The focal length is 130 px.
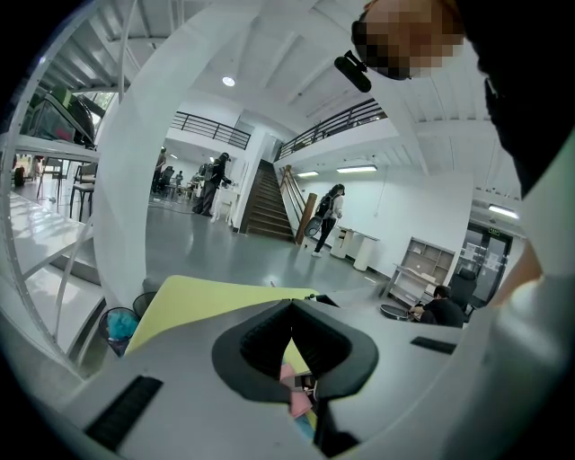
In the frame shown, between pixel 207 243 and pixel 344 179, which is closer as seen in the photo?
pixel 207 243

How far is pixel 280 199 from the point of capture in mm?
4133

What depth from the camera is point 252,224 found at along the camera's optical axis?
278.2 cm

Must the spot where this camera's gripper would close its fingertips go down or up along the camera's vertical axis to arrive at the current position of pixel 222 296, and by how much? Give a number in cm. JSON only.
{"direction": "down", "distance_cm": 15.6}

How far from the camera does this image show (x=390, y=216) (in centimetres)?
256.7

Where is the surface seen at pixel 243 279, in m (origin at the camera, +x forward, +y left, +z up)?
(1.156, 0.420, -0.428)

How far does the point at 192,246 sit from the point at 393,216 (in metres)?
3.57

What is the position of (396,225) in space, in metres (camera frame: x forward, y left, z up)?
(2.436, -2.242, 0.154)

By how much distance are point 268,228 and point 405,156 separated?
3.29 metres

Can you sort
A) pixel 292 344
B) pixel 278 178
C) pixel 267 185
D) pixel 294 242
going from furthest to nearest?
pixel 278 178
pixel 267 185
pixel 294 242
pixel 292 344

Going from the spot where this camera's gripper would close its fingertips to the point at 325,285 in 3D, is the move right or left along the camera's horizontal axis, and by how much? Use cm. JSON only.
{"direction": "right", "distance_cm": 42.1}

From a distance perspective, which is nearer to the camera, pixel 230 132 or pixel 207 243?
pixel 207 243

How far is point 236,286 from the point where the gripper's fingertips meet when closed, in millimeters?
444

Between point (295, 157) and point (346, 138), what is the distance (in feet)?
6.68

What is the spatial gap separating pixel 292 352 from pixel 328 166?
4.62 metres

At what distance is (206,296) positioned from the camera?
369mm

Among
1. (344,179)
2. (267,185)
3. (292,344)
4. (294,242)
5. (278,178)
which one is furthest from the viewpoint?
(278,178)

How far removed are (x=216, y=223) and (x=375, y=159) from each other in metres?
3.81

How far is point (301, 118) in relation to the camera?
539.1 cm

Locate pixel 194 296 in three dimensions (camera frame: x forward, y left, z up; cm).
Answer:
(34.4, 29.0, -19.7)

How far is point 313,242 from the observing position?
380.8cm

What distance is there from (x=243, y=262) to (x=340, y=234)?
229.7 centimetres

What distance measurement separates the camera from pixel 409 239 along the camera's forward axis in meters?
2.19

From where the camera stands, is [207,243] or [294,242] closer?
[207,243]

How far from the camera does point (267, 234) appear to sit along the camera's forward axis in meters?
2.85

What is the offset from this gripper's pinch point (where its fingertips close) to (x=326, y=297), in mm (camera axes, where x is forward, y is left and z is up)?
(279, -105, -149)

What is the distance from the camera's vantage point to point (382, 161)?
2.60 metres
